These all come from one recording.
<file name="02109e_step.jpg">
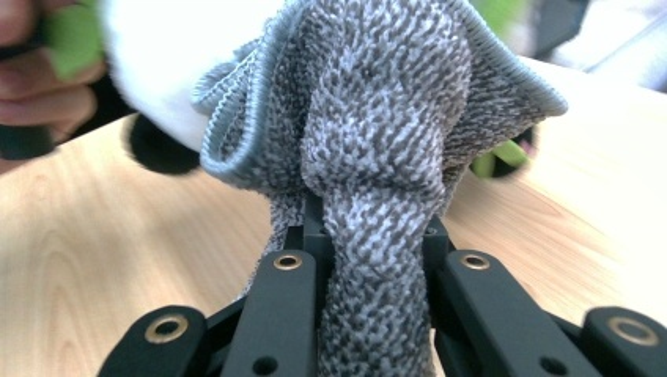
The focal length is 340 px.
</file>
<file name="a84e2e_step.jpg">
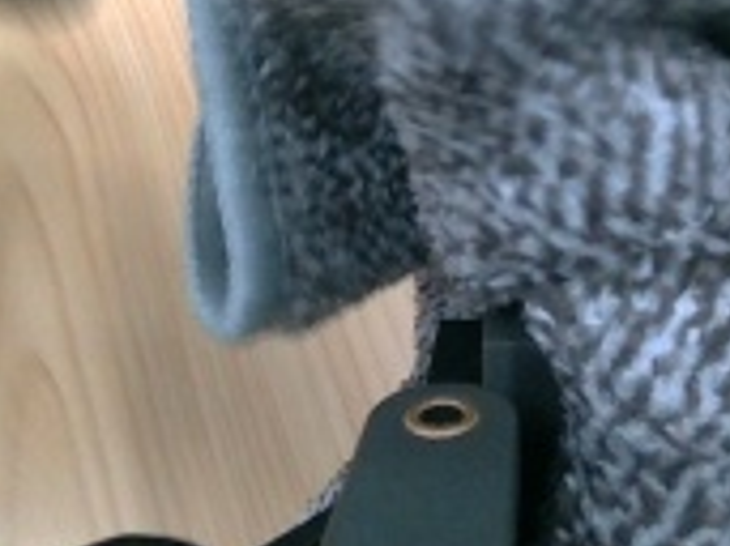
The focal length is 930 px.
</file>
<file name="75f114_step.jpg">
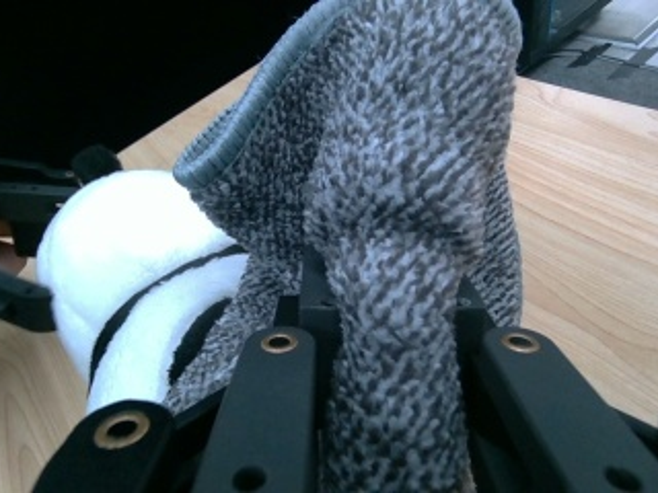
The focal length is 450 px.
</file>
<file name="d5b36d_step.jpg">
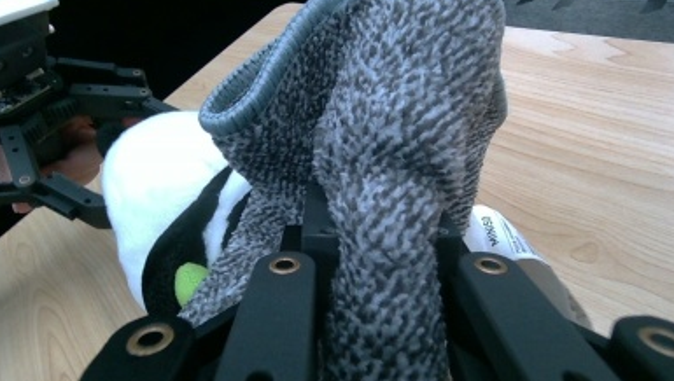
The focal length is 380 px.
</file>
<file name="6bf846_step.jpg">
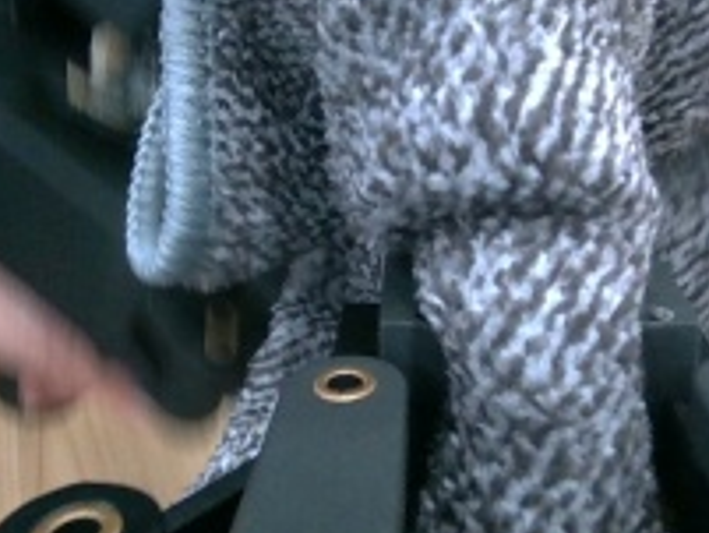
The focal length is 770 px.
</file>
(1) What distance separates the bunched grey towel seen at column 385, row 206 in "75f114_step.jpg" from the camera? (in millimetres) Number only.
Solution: 73
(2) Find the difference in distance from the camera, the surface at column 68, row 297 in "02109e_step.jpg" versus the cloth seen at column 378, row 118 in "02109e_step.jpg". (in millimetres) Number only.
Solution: 160
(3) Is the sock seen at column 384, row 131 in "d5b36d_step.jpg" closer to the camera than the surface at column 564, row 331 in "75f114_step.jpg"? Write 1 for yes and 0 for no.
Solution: 1
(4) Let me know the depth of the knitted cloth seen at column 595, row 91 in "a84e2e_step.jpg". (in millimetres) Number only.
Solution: 68
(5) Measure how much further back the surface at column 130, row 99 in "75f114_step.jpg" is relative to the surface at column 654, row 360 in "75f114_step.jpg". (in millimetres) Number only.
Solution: 478
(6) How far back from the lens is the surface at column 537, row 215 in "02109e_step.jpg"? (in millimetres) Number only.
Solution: 222
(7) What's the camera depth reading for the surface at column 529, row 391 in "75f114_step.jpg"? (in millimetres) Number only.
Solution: 61
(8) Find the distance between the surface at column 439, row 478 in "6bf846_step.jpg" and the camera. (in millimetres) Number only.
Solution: 71
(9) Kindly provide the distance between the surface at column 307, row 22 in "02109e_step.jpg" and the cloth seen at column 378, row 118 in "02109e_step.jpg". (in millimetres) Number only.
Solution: 27
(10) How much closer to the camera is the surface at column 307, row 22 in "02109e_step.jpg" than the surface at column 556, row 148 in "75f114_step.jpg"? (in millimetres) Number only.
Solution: 254
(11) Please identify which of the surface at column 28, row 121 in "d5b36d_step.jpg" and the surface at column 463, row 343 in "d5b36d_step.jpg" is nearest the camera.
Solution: surface at column 463, row 343 in "d5b36d_step.jpg"
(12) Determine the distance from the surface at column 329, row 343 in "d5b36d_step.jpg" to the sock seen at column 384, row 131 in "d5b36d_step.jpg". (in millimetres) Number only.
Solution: 40
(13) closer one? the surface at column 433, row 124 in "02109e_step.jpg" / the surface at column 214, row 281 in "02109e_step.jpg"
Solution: surface at column 433, row 124 in "02109e_step.jpg"
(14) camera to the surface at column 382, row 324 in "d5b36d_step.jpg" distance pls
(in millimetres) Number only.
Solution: 65
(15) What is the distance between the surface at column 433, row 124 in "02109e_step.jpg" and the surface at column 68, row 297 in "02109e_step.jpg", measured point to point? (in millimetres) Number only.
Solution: 267
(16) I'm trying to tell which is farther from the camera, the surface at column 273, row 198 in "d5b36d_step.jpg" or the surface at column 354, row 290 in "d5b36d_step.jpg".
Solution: surface at column 273, row 198 in "d5b36d_step.jpg"
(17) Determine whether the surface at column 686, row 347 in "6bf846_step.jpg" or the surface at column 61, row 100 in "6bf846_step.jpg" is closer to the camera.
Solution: surface at column 686, row 347 in "6bf846_step.jpg"
